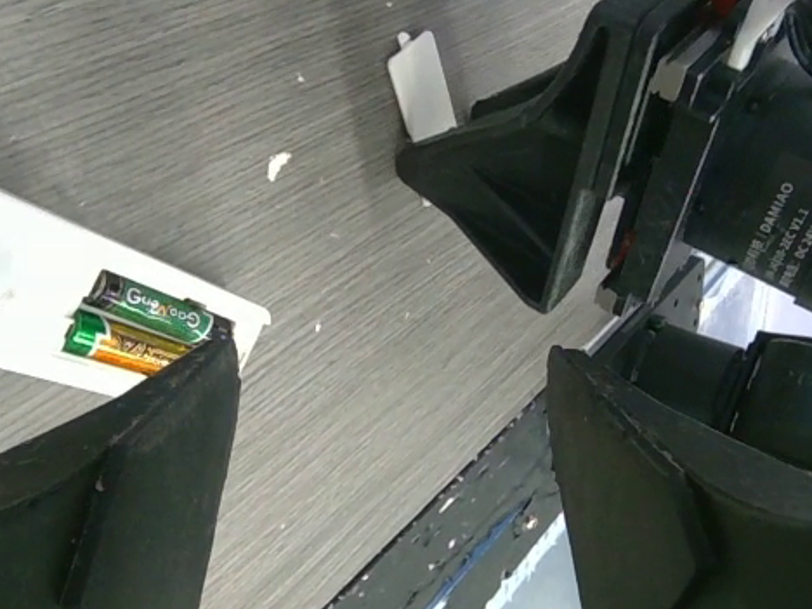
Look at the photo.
<question>Distance from the end of the fingers to the small battery seen at column 108, row 342, please. Answer in cm.</question>
<answer>7.5 centimeters</answer>
